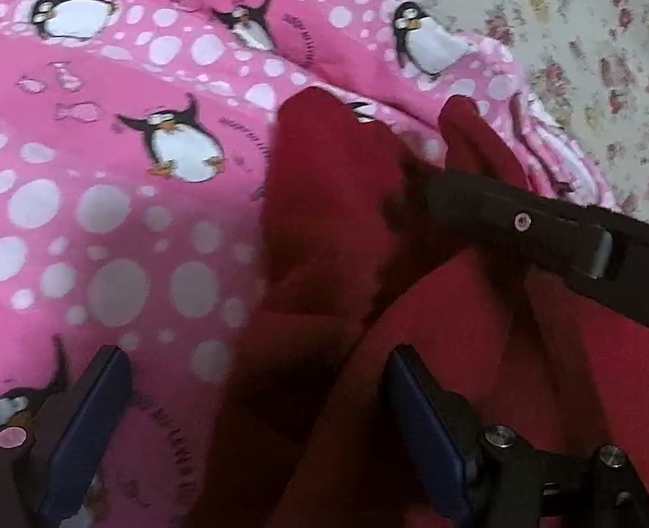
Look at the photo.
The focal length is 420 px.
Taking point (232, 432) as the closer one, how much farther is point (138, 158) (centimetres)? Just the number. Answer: 4.0
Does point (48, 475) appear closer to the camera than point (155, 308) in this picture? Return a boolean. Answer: true
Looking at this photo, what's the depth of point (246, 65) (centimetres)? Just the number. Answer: 21.7
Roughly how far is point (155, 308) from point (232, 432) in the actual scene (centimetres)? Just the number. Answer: 4.6
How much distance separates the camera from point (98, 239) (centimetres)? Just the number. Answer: 12.6
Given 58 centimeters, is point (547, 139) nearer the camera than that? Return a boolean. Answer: true
